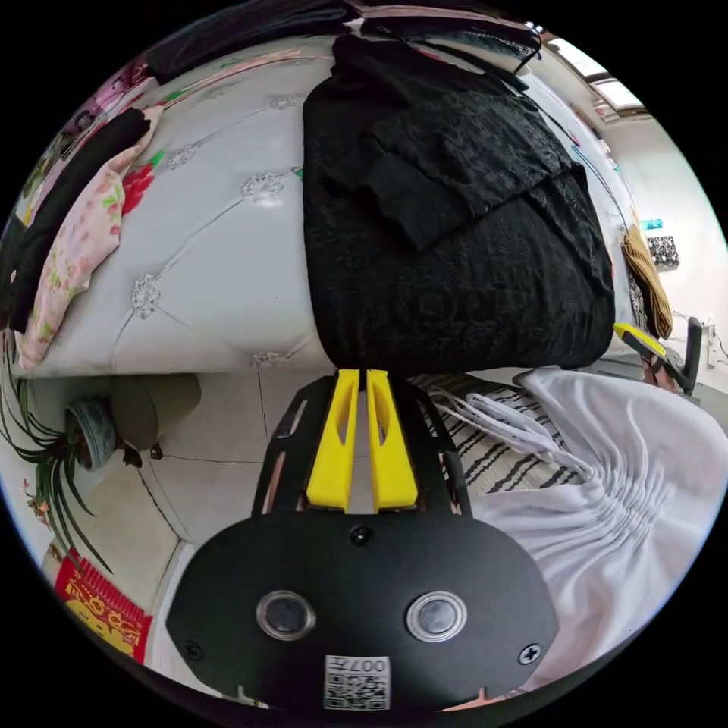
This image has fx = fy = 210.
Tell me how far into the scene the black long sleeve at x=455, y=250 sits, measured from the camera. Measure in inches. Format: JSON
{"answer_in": 5.3}
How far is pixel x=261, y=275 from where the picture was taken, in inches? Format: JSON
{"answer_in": 4.5}
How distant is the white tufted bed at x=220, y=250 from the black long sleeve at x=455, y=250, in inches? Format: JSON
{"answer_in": 6.4}
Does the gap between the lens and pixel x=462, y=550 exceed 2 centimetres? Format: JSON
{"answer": true}
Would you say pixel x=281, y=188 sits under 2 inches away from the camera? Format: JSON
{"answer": false}
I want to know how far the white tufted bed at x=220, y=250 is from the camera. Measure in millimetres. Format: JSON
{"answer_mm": 104}
